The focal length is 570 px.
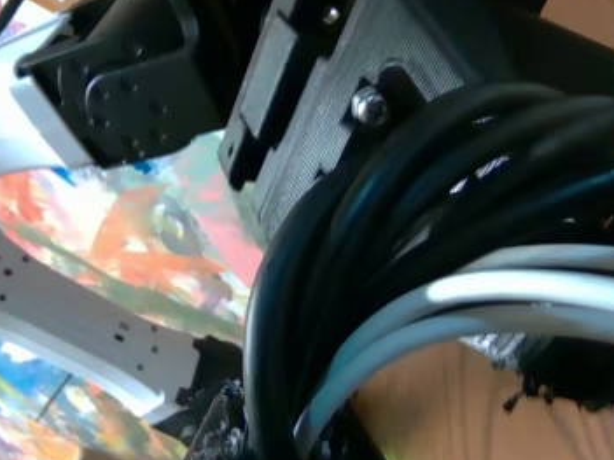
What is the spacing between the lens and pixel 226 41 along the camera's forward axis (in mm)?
216

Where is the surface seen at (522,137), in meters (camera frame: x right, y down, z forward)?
(0.030, -0.013, 0.082)

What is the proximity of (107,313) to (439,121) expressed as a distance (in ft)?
1.278

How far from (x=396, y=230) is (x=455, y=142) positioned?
1.6 cm

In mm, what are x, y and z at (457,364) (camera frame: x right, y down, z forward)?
(115, 104, 444)

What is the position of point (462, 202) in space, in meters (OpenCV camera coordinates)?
(0.023, -0.004, 0.085)

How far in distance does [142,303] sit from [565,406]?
38.89 inches

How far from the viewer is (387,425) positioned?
18.89 inches

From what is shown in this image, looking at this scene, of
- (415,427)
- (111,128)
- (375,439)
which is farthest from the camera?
(375,439)

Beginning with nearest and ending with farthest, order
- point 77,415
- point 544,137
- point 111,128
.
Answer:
point 544,137 → point 111,128 → point 77,415

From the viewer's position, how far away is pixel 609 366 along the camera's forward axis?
8.5cm

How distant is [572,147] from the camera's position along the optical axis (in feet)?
0.259

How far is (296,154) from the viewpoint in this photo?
0.133 meters

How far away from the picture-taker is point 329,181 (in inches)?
3.59

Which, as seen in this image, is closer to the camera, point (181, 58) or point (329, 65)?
point (329, 65)

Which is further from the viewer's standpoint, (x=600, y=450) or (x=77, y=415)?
(x=77, y=415)

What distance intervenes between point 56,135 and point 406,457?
0.351 metres

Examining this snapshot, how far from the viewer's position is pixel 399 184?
0.282ft

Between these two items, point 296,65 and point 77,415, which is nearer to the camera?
point 296,65

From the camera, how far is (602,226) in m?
0.082

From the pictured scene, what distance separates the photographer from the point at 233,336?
125.0 cm

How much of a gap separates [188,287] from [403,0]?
1.103 metres

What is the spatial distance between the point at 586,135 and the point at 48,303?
392 mm
